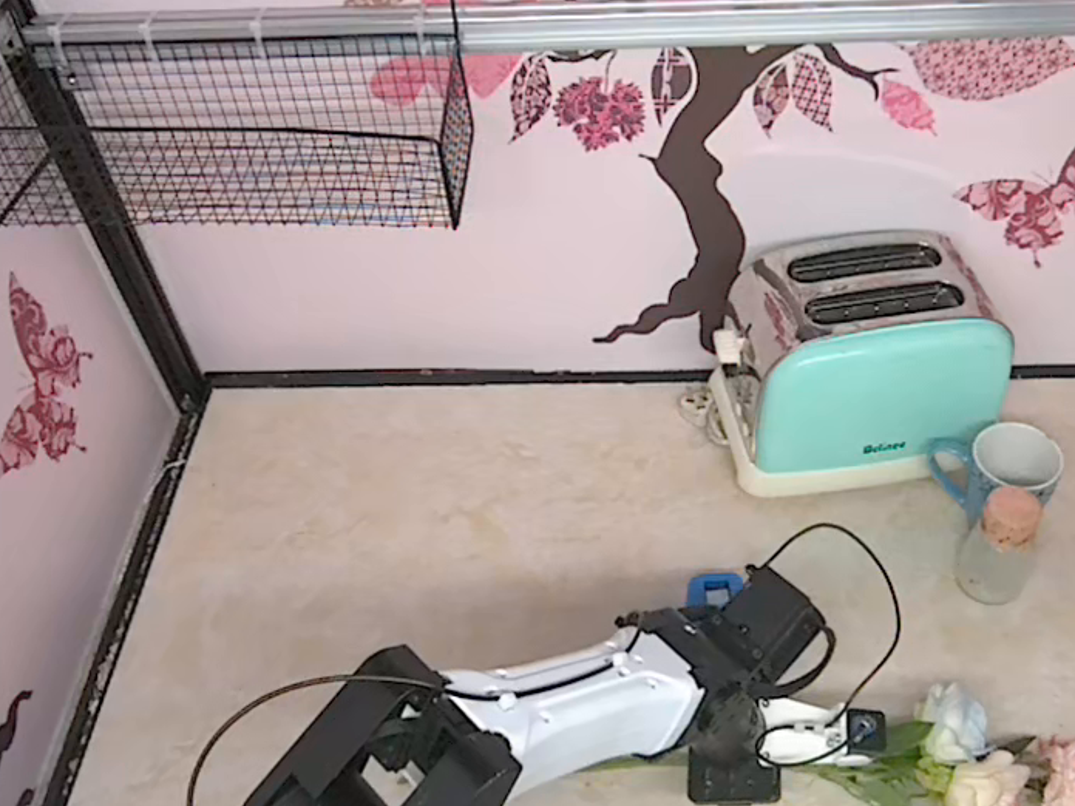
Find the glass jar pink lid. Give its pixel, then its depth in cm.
(990, 567), 103.6 cm
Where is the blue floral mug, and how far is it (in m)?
(1007, 451), 1.048 m
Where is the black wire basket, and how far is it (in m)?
(306, 132), 0.806 m
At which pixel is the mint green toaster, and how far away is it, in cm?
(844, 357), 100.6 cm
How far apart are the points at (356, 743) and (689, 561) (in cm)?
59.4
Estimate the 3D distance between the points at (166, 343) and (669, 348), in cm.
53.5
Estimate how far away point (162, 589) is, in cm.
106.4
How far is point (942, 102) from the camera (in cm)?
104.1
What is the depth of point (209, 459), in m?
1.17
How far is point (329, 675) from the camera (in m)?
0.51
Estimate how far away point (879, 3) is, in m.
0.95
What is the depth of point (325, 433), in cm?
119.2
